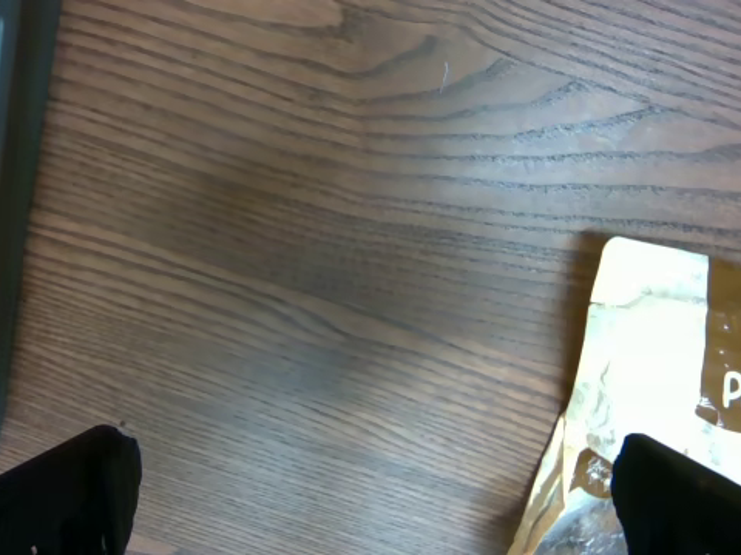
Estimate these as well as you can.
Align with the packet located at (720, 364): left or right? The answer is right.
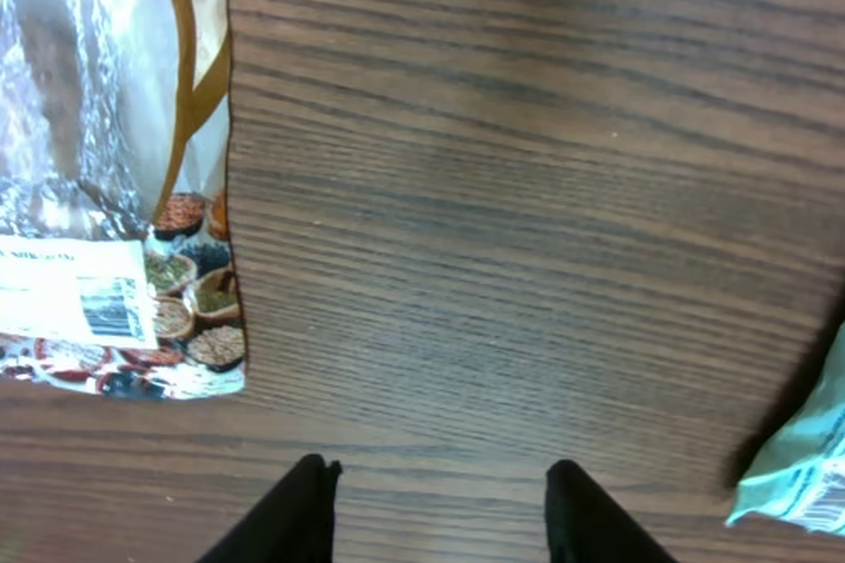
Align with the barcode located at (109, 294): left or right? The answer is left.
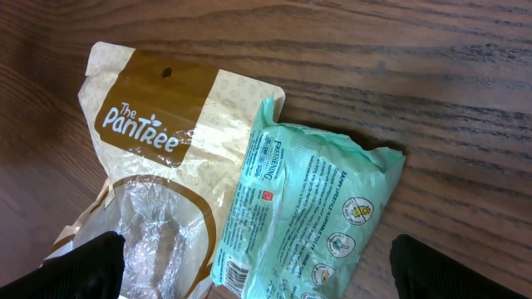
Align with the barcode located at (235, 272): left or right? The answer is left.
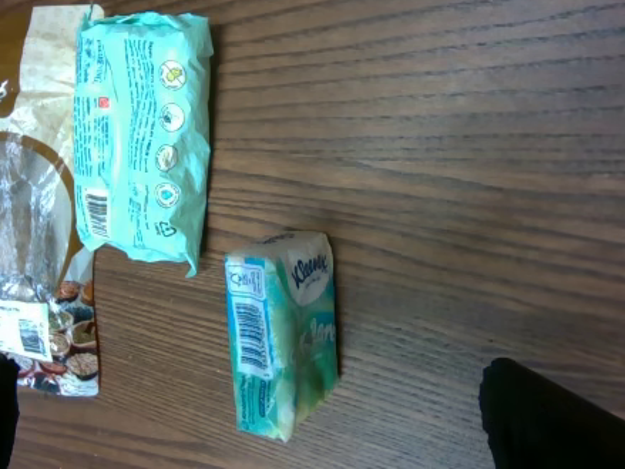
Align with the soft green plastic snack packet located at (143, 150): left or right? The answer is left.
